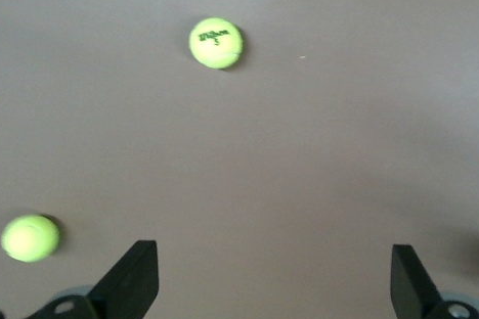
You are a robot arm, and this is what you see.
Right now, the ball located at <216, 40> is 40.7 cm from the gripper tips.
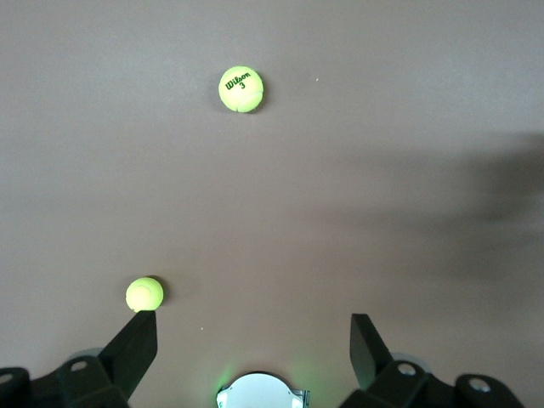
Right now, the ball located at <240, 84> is 40.8 cm from the gripper tips.
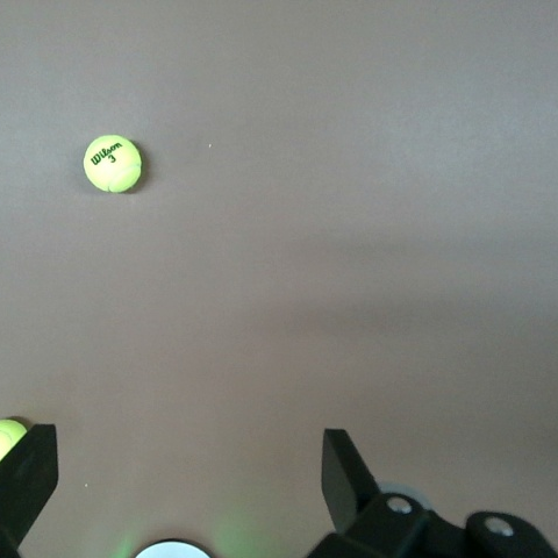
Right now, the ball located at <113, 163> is 43.2 cm from the gripper tips.
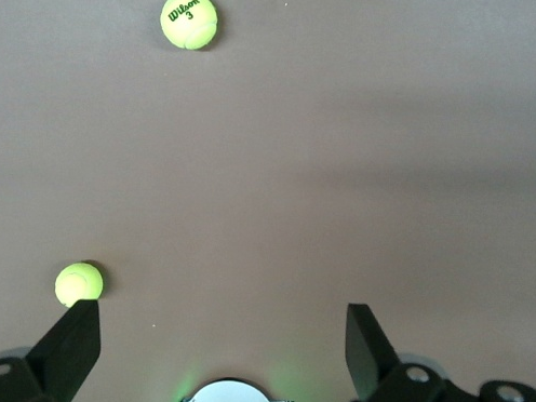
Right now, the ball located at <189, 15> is 40.9 cm from the gripper tips.
